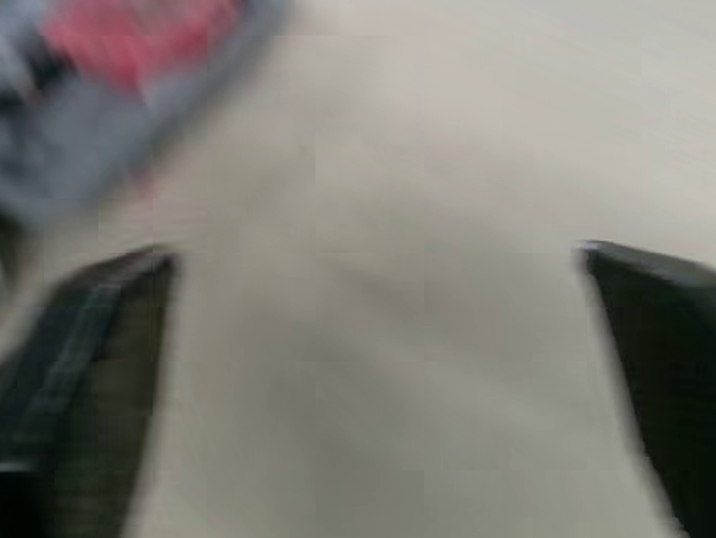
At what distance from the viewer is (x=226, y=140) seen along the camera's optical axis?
207 mm

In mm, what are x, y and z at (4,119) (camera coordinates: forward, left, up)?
(203, 113, 48)

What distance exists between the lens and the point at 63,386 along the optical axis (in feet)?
0.197

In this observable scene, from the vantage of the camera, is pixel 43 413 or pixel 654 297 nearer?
pixel 43 413

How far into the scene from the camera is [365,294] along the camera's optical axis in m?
0.172

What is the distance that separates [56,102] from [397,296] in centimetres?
13.0

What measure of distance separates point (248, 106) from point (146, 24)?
0.143ft

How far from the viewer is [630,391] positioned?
91 millimetres

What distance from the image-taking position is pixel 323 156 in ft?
0.668

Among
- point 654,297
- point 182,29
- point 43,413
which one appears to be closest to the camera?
point 43,413

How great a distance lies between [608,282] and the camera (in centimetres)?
9.7

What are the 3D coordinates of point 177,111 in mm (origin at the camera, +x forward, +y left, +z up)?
(203, 57, 49)

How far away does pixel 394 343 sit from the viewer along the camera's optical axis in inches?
6.28

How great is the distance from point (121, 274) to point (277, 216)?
11.2 cm

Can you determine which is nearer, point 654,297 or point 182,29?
point 654,297

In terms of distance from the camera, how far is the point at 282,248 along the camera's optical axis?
18.3cm

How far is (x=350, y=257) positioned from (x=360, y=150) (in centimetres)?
4.2

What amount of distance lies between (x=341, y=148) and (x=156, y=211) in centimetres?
6.0

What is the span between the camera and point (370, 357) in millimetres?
156

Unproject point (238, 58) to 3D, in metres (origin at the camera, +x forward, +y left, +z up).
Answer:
(0.217, 0.040, 0.071)

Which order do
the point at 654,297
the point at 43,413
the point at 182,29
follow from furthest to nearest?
the point at 182,29, the point at 654,297, the point at 43,413

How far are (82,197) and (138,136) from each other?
0.029m
